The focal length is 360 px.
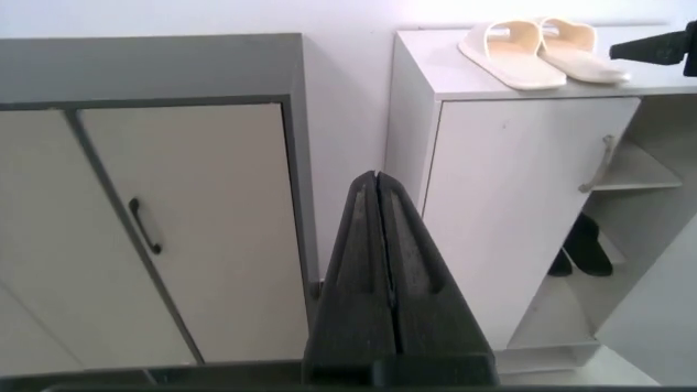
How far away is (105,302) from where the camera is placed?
56.9 cm

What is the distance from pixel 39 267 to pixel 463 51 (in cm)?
67.7

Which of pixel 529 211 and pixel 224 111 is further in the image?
pixel 529 211

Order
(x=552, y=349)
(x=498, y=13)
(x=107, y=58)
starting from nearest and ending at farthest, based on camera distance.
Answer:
(x=107, y=58)
(x=498, y=13)
(x=552, y=349)

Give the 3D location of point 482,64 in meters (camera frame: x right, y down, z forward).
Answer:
(0.172, -0.168, 0.461)

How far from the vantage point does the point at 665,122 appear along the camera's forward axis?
24.07 inches

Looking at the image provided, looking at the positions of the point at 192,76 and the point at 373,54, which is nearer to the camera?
the point at 192,76

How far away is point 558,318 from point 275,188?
0.737m

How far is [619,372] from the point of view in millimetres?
849

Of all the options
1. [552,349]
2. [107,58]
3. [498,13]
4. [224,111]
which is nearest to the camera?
[224,111]

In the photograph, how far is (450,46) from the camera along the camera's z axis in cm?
52.6

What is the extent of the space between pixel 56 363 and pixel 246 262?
1.540 feet

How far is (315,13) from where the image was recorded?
0.579m

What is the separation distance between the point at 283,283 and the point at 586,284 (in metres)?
0.689

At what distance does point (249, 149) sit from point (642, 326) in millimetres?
794

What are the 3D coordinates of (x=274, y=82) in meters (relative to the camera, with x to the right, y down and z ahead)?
(-0.085, -0.132, 0.420)

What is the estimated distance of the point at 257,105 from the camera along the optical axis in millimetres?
392

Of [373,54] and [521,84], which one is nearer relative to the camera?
[521,84]

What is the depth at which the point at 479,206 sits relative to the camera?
1.635 feet

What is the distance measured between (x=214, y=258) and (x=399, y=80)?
0.391 m

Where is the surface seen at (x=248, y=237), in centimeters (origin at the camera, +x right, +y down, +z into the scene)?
(-14.1, 5.8, 50.9)

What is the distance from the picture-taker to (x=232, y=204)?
1.545 ft

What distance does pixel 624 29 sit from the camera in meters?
0.596
